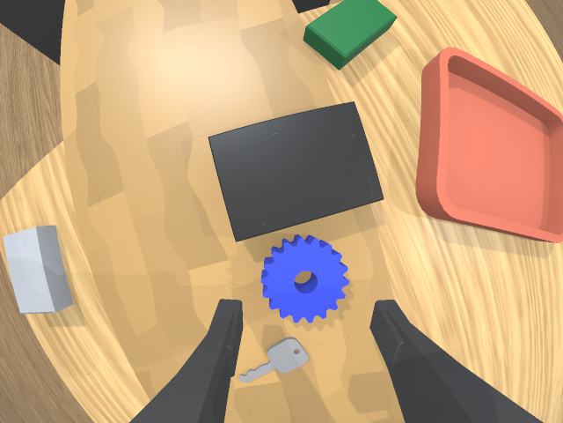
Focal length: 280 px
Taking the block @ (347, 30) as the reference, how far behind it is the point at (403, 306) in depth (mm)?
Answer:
approximately 23 millimeters
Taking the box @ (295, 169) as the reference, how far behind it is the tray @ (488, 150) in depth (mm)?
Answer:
approximately 29 millimeters
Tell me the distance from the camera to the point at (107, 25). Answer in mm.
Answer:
approximately 164 millimeters
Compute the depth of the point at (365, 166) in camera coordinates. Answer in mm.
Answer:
approximately 151 millimeters
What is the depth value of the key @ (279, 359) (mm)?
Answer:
approximately 169 millimeters
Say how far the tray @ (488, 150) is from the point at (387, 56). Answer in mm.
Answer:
approximately 110 millimeters
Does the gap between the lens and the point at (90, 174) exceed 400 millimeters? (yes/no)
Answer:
no
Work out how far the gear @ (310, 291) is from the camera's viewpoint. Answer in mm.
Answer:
approximately 152 millimeters
